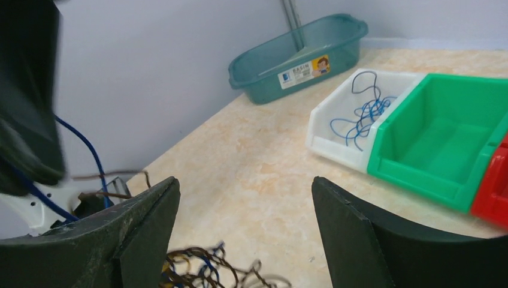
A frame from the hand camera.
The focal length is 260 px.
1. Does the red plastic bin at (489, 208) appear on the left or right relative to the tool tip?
Right.
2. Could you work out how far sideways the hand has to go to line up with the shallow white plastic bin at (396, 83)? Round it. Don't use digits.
Right by twenty-four centimetres.
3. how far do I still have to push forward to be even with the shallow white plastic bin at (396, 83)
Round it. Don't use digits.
Twenty-eight centimetres.
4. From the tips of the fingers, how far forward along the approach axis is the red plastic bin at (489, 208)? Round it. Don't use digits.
Four centimetres.
